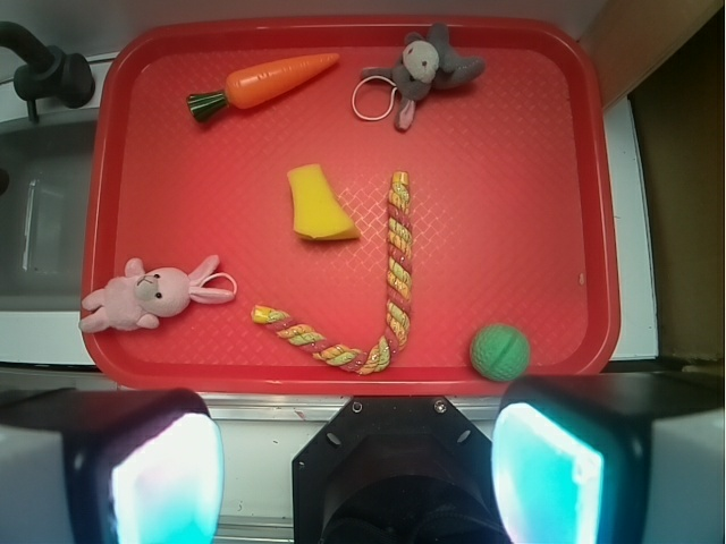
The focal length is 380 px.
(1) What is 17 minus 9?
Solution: 17 minus 9 is 8.
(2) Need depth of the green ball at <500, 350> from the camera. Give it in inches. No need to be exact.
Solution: 10
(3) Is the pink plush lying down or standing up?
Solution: lying down
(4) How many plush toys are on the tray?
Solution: two
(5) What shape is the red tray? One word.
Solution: rectangular
